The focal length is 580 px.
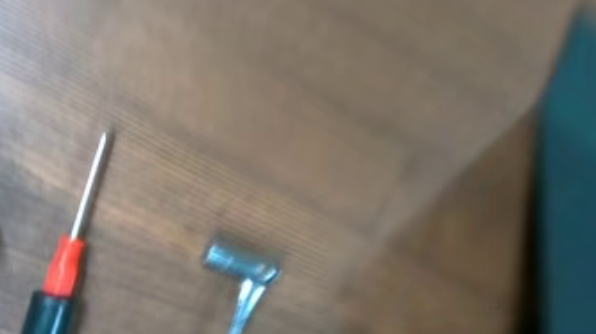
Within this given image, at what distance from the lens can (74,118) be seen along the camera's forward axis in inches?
10.04

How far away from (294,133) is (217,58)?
0.169ft

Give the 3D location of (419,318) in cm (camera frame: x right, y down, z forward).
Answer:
(6.5, 8.1, 30.5)

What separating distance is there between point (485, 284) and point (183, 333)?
0.17 m

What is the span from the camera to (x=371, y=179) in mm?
301

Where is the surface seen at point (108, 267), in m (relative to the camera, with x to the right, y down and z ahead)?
(-0.082, 0.043, 0.256)

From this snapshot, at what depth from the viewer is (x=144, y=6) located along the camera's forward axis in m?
0.27

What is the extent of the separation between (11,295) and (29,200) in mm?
39

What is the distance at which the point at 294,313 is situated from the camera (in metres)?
0.28

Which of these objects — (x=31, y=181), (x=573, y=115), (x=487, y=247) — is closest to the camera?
(x=31, y=181)

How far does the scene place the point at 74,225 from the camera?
252 mm

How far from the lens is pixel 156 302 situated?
0.856 feet

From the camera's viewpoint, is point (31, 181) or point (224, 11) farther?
point (224, 11)

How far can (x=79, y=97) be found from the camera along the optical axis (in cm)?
25.6

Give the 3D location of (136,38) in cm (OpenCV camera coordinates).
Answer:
(-7.2, -5.8, 26.6)

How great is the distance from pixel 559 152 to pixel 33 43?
284 mm

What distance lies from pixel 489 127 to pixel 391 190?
74 mm

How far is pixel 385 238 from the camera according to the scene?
302 millimetres

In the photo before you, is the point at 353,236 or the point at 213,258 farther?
the point at 353,236

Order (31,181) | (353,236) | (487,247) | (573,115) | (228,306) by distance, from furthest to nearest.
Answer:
(573,115)
(487,247)
(353,236)
(228,306)
(31,181)

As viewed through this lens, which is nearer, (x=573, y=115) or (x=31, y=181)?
(x=31, y=181)

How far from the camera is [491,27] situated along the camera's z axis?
334 millimetres

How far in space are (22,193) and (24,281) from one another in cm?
3.6
